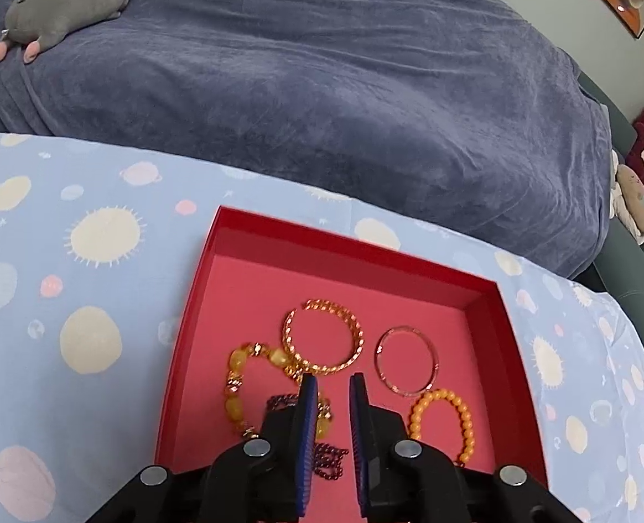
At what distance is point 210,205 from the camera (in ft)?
0.945

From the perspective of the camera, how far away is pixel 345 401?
210 mm

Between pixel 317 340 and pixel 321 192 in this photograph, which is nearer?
pixel 317 340

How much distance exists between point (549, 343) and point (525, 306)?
2.16 inches

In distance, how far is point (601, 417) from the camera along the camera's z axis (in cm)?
28.1

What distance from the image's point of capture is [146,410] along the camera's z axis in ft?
0.537

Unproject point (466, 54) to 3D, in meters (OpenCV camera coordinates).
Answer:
(0.472, -0.713, 0.921)

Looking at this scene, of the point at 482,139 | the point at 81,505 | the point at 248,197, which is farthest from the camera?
the point at 482,139

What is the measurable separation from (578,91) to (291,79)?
1.259 m

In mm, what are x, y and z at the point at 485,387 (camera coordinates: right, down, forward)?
(138, 104, 249)

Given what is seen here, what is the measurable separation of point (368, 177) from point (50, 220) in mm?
654

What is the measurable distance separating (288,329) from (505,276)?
0.294 m

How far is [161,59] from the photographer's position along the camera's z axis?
595mm

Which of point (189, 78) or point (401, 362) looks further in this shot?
point (189, 78)

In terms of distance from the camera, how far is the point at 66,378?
0.506ft

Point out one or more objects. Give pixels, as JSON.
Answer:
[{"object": "purple chain", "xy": [330, 456]}]

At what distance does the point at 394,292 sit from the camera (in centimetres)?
28.3

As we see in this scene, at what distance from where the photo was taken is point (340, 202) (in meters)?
0.354
